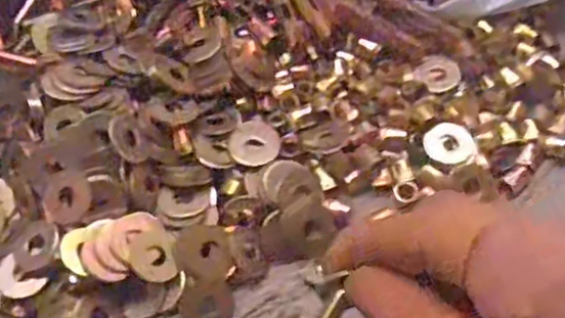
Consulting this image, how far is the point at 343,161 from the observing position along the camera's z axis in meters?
0.307

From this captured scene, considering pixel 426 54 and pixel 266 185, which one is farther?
pixel 426 54

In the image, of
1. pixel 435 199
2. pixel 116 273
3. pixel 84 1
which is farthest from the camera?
pixel 84 1

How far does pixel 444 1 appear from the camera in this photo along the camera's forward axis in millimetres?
347

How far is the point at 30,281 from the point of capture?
27.2 cm

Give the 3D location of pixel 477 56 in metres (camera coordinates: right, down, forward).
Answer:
(0.091, -0.048, 0.333)

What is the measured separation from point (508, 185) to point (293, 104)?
10.0 centimetres

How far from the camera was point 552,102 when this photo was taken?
1.051ft

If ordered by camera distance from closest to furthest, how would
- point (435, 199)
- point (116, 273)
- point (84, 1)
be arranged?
point (116, 273)
point (435, 199)
point (84, 1)

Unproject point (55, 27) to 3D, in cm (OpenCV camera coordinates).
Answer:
(-10.2, -6.0, 31.4)

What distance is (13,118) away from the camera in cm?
29.9

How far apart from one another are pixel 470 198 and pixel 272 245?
84mm

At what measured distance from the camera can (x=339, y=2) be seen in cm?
34.8

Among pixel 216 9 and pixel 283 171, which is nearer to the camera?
pixel 283 171

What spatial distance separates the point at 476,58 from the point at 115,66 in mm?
166

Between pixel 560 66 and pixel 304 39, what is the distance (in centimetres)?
12.0

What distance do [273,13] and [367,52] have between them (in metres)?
0.050

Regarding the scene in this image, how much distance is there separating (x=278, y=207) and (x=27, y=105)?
0.117m

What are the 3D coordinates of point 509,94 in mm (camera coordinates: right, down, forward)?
(101, -29, 319)

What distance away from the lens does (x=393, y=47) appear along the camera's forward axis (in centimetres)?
33.7

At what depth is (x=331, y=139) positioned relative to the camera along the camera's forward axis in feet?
1.017

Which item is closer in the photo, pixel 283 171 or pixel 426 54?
pixel 283 171

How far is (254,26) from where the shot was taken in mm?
342
